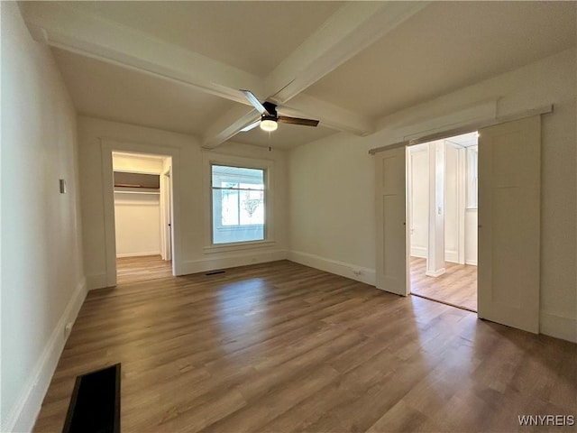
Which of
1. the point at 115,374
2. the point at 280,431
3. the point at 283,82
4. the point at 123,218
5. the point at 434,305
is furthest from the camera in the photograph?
the point at 123,218

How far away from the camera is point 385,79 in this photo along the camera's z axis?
262 centimetres

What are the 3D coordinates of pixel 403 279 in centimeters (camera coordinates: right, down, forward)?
(166, 91, 346)

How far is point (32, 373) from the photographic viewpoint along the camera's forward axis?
1494mm

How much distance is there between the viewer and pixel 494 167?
260cm

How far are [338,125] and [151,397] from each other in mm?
3511

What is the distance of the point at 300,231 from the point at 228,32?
4196 mm

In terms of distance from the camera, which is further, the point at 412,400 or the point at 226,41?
the point at 226,41

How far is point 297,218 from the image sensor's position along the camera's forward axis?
575 centimetres

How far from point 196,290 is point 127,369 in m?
1.88

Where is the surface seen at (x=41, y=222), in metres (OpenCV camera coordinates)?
(-1.82, 0.04, 1.76)

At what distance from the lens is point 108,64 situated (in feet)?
7.70

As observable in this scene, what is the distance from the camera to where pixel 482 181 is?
8.82 ft

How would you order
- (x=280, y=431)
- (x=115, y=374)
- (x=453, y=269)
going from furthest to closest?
(x=453, y=269)
(x=115, y=374)
(x=280, y=431)

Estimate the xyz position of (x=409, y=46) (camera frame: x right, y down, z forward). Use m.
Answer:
(1.05, -1.47, 2.08)

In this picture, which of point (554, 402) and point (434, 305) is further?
point (434, 305)

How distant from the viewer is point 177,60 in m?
2.13

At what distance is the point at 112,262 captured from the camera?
13.1 feet

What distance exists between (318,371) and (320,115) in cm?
286

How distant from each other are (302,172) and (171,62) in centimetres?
367

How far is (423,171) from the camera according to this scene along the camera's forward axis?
19.4ft

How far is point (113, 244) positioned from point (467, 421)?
4.80 m

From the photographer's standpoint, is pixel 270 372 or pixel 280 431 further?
pixel 270 372
